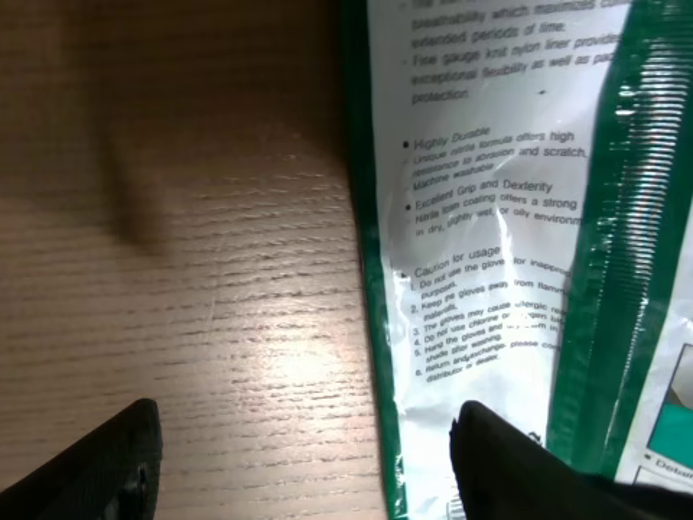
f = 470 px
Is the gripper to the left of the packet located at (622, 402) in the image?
yes
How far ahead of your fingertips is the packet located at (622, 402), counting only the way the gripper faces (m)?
about 0.040m
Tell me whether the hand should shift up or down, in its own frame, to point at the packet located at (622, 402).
down
